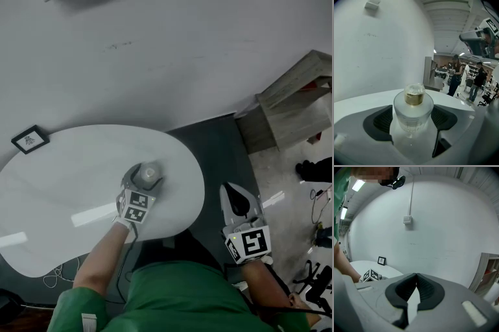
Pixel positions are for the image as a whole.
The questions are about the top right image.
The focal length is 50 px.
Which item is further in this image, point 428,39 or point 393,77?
point 428,39

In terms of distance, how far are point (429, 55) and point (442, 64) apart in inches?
178.04

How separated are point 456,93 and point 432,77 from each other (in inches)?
70.25

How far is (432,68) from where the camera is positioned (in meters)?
1.28

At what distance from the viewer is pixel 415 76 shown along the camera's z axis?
766 millimetres

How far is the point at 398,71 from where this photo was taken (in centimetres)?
43.5

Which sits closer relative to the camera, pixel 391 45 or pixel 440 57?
pixel 391 45

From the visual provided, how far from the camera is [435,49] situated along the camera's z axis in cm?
447.9

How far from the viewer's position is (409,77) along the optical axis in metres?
0.61

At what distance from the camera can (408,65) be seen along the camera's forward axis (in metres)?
0.55

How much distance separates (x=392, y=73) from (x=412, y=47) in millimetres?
423

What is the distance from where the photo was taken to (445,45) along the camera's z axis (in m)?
3.13

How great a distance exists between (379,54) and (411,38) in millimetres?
434

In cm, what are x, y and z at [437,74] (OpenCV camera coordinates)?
(184.2, -66.6, 411.1)

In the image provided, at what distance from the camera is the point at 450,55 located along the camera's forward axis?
4.23 meters

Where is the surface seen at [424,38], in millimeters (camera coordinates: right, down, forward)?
(154, -830, 734)

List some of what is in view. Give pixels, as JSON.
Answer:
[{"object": "small bottle", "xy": [413, 109]}]

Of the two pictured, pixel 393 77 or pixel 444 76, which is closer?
pixel 393 77
